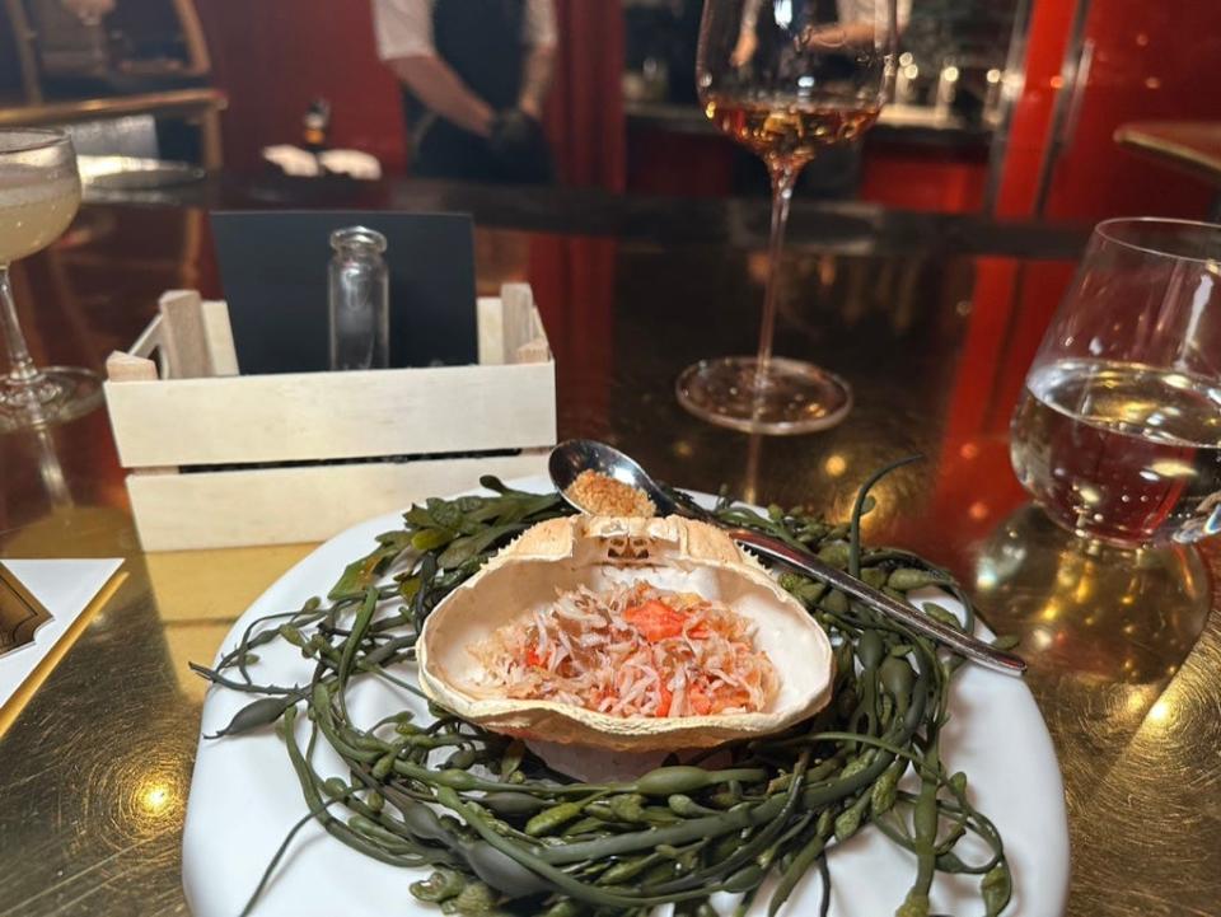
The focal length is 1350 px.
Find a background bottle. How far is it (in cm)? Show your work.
Pixel: (359, 300)
Endpoints: (356, 227), (360, 368)
Size in pixels = sqrt((360 - 356)^2 + (368 - 227)^2) = 141 px
True size: about 5.8 cm
Depth = focal length * true size / size in pixels = 1350 * 5.8 / 141 = 55.5 cm
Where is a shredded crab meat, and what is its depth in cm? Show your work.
Pixel: (631, 654)
Endpoints: (473, 649), (771, 664)
Size in pixels = sqrt((771 - 473)^2 + (664 - 649)^2) = 298 px
True size: about 9.0 cm
Depth = focal length * true size / size in pixels = 1350 * 9.0 / 298 = 40.8 cm
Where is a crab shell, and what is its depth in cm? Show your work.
Pixel: (603, 570)
Endpoints: (424, 627), (824, 635)
Size in pixels = sqrt((824 - 424)^2 + (635 - 627)^2) = 400 px
True size: about 12.5 cm
Depth = focal length * true size / size in pixels = 1350 * 12.5 / 400 = 42.2 cm
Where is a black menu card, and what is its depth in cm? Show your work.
Pixel: (300, 286)
Endpoints: (221, 281), (473, 291)
Size in pixels = sqrt((473 - 221)^2 + (291 - 281)^2) = 252 px
True size: about 10.8 cm
Depth = focal length * true size / size in pixels = 1350 * 10.8 / 252 = 57.9 cm
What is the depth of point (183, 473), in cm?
52.2
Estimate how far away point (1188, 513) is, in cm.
51.1
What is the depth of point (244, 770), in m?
0.391
